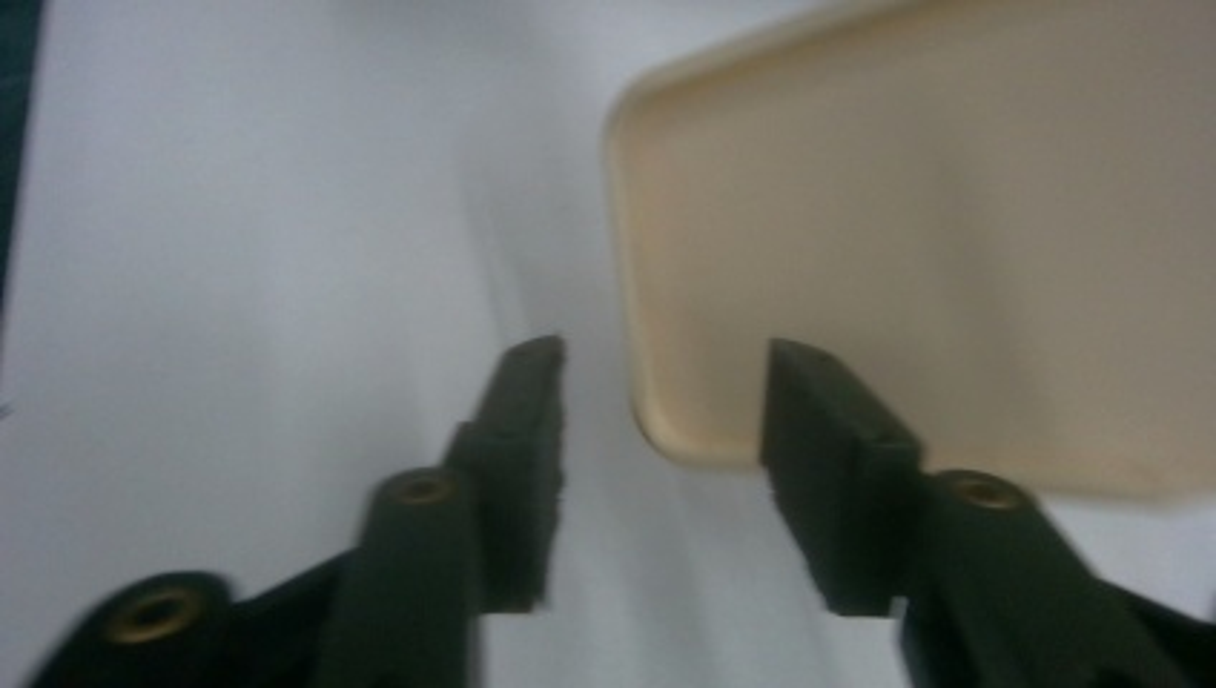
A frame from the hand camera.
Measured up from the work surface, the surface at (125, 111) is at 0.0 centimetres.
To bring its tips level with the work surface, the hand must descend 7.1 centimetres.
